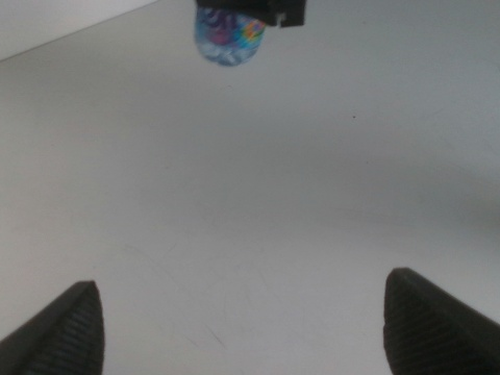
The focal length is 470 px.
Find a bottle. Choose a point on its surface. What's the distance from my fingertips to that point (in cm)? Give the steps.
Where the fingertips would meet: pixel (249, 310), depth ≈ 11.9 cm
Bottle: pixel (229, 31), depth ≈ 39.8 cm
Ahead = object depth − fingertip depth = 39.8 − 11.9 = 27.9 cm
Right of the fingertips ≈ -0.7 cm
Down from the fingertips ≈ -16.3 cm
Straight-line distance = √(ahead² + right² + down²) = √(27.9² + (-0.7)² + (-16.3)²) = 32.3 cm
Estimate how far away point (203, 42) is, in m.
0.427
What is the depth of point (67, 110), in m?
0.562
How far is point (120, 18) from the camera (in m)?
0.681
